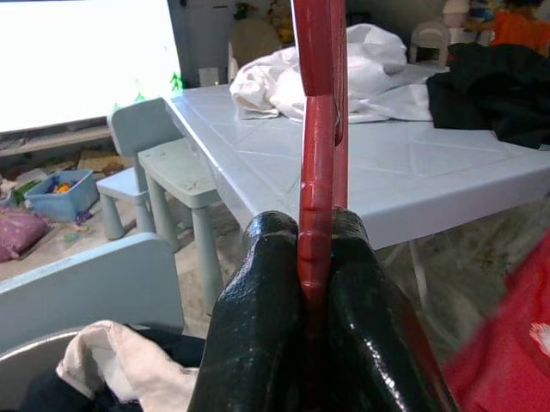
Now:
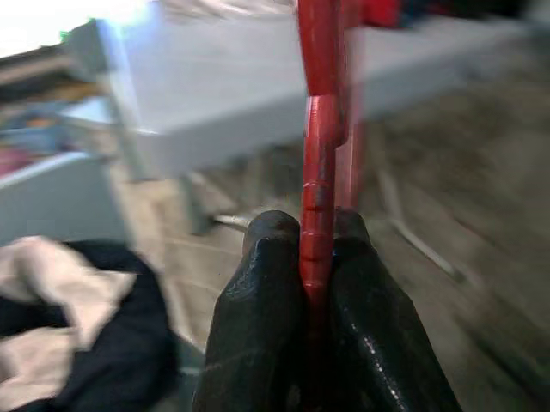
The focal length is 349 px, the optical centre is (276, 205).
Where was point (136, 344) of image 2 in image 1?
out of view
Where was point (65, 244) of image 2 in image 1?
[138, 332]
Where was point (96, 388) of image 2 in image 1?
out of view
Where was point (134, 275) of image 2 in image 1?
hidden
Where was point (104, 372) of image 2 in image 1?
out of view
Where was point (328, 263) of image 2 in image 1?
on the gripper
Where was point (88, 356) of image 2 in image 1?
out of view
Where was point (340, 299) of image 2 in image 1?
on the gripper
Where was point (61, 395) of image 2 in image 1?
out of view
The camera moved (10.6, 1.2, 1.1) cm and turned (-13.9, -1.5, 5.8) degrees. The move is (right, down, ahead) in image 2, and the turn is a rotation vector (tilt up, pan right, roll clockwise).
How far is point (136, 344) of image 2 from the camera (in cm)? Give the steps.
Same point in image 1: out of view, so can't triangulate
Estimated depth ≈ 29.7 cm
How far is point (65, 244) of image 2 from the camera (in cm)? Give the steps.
Same point in image 1: (138, 332)
Lens distortion: small
With the camera's turn undone = (138, 332) rotated by (13.9, 1.5, -5.8) degrees = (165, 253)
Parallax in x = 165 − 65 = 100 px
Pixels from centre = 165 − 276 = -111 px
Depth = (focal length × move right − pixels from centre × move ahead) / parallax = (349 × 10.6 − (-111) × 1.1) / 100 = (3699.4 − (-122.1)) / 100 = 3821.5 / 100 = 38.2 cm
